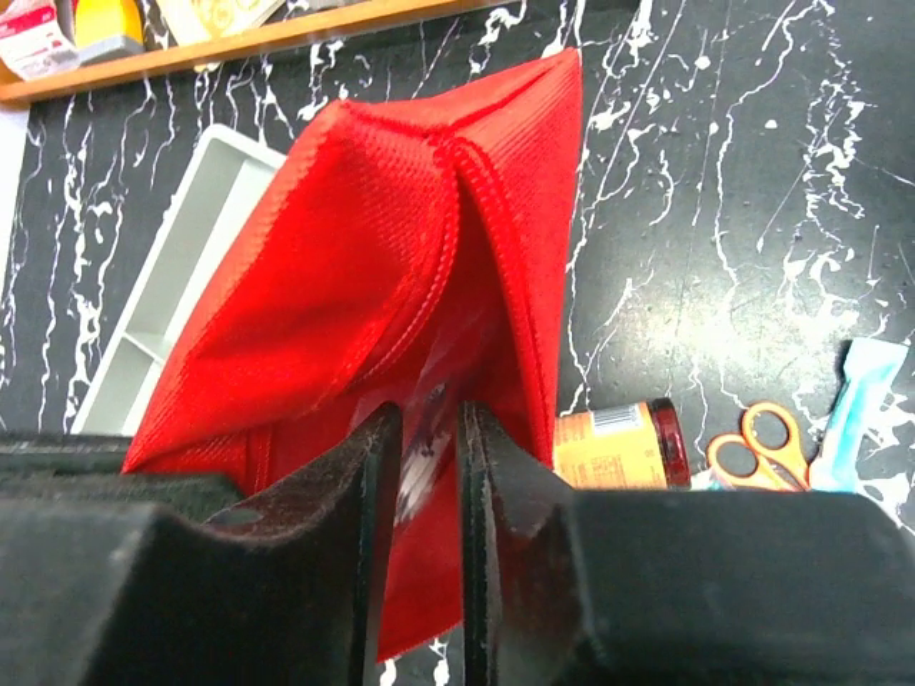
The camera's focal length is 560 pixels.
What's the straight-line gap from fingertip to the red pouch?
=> 2.2 inches
